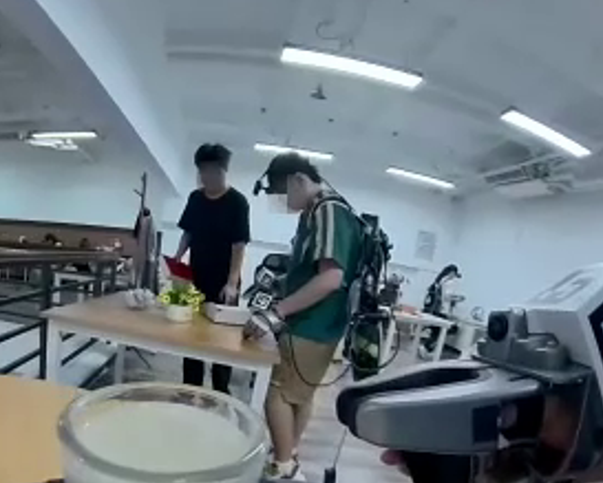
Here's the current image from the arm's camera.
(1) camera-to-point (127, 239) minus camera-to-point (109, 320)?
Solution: Close to 452 cm.
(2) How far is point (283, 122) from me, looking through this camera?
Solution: The depth is 594 cm.
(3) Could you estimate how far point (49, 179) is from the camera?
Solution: It's roughly 523 cm from the lens.
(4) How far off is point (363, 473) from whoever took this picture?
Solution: The camera is 185 cm from point (363, 473).
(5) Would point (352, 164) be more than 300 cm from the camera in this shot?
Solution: yes
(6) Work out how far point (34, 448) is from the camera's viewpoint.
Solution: It's about 32 cm away.
